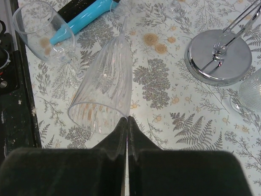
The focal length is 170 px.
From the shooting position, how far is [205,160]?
33 mm

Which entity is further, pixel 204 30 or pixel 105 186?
pixel 204 30

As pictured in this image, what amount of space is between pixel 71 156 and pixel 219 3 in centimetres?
56.4

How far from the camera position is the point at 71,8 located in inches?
17.96

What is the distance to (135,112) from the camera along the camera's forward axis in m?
0.38

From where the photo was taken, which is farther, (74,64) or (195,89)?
(74,64)

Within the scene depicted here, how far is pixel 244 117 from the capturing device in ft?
1.15

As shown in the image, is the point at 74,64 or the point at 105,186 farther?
the point at 74,64

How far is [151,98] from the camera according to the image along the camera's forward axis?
0.38 m

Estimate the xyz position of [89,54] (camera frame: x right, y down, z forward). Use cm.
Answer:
(-11.0, -11.5, 44.1)

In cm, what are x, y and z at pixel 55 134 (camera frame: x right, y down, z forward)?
(-17.1, 8.5, 37.6)

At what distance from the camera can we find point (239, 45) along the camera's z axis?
384 millimetres

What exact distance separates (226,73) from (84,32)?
382 millimetres

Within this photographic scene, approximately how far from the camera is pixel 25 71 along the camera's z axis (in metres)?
0.45

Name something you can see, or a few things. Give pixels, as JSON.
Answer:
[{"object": "wine glass", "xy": [104, 80]}]

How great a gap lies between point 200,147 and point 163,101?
123 mm

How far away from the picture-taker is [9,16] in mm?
526

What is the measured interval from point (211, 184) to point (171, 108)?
0.35 metres
